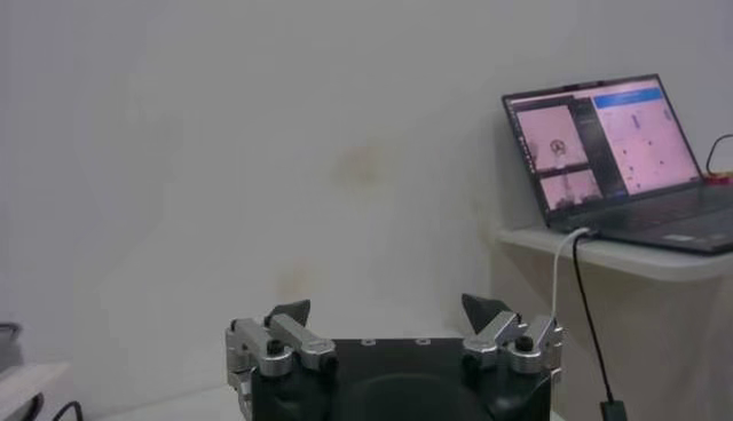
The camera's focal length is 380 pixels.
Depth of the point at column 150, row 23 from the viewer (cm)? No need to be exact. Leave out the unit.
58
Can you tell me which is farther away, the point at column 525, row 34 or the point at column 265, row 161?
point at column 525, row 34
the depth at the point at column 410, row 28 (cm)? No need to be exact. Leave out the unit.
68
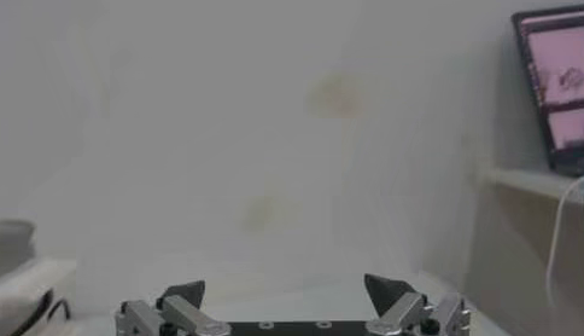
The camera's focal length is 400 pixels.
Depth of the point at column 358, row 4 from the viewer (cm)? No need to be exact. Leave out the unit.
66
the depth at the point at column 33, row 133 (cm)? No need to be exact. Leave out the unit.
60
